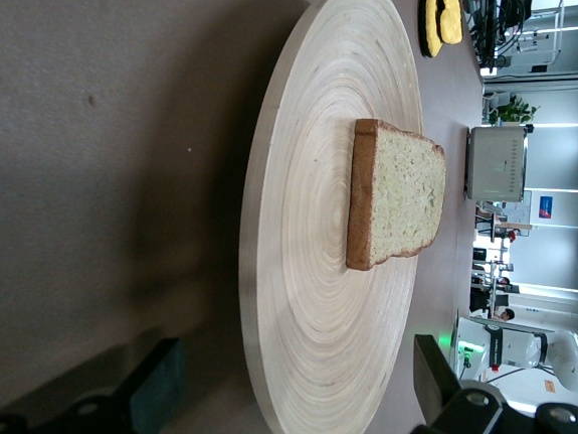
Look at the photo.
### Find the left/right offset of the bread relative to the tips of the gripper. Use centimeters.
7.1 centimeters to the right, more or less.

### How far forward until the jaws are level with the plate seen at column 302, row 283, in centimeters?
Close to 7.4 centimeters.

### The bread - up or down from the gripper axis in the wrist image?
In the picture, up.

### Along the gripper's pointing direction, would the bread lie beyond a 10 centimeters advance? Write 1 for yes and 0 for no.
1

